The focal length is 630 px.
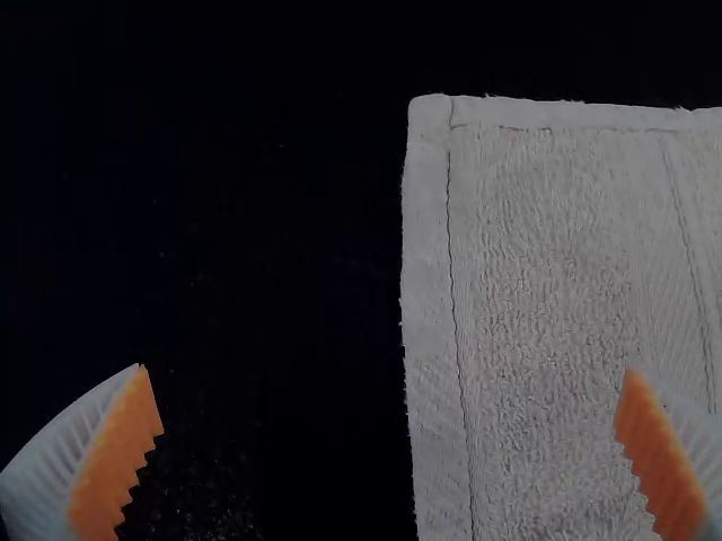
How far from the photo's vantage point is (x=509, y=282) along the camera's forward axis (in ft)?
0.547

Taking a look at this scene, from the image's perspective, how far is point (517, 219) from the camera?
6.80 inches

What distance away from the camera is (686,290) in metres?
0.164

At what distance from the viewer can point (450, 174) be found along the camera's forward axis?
17.8cm

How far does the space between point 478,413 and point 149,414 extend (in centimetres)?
8.2

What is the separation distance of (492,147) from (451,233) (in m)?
0.031

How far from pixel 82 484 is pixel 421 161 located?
13.0cm

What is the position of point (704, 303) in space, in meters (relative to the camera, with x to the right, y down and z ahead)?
(0.092, 0.007, 0.162)

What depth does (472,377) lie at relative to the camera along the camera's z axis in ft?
0.523

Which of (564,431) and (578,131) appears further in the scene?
(578,131)

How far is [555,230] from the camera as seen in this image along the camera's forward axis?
0.561 feet

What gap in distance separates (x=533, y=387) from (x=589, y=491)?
3.3 cm

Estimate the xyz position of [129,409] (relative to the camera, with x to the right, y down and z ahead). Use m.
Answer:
(-0.052, 0.025, 0.110)

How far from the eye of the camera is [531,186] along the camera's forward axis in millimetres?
176

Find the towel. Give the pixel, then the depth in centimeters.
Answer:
(564, 293), 16.5 centimeters

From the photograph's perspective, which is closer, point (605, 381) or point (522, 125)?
point (605, 381)

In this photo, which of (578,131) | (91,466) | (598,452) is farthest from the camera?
(578,131)

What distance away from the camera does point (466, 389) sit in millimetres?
158
